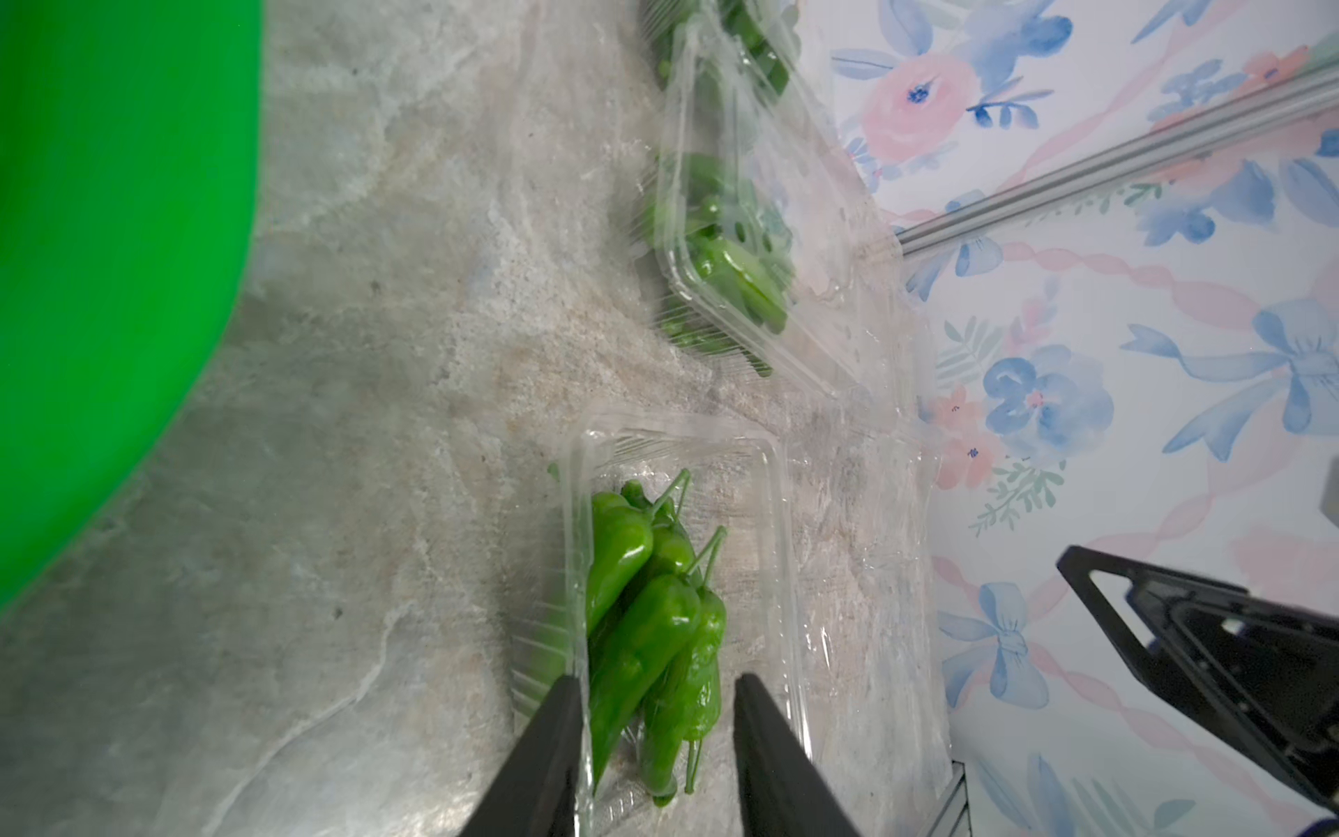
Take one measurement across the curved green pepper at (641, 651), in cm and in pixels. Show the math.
Actual span ≈ 5.6 cm
Endpoints: (590, 730), (686, 583)
Apparent span = √((686 - 590)² + (730 - 583)²) = 176 px
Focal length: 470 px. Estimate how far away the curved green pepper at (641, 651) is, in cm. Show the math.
Depth = focal length × actual span / apparent span = 470 × 5.6 / 176 = 15.0 cm
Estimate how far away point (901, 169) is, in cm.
64.4
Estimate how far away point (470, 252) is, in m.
0.178
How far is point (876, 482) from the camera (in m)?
0.504
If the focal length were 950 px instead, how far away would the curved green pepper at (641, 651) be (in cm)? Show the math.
Depth = focal length × actual span / apparent span = 950 × 5.6 / 176 = 30.2 cm
